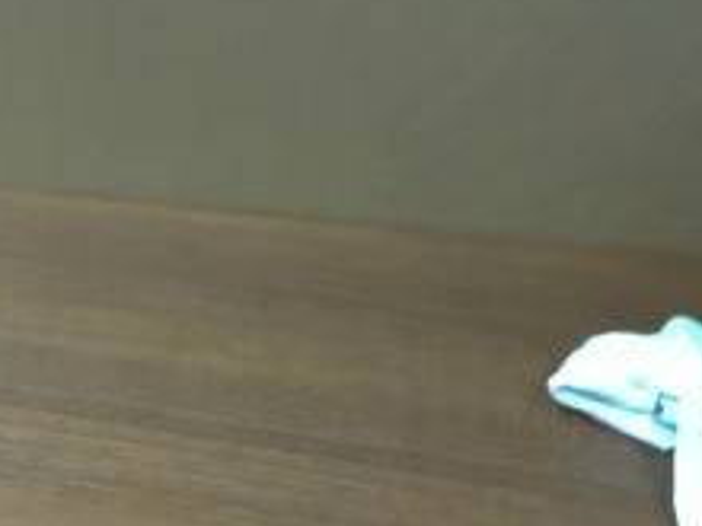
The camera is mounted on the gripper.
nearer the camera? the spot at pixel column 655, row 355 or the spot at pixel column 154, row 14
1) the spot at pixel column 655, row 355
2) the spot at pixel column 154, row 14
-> 1) the spot at pixel column 655, row 355
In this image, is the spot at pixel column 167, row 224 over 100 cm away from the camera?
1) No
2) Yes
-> 1) No
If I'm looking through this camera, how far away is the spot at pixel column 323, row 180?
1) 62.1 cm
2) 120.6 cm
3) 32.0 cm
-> 1) 62.1 cm
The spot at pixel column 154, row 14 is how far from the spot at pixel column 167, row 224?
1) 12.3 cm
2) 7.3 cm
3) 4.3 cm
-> 1) 12.3 cm
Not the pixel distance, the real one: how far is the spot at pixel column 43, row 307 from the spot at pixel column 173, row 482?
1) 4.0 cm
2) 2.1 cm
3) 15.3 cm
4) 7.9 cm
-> 3) 15.3 cm
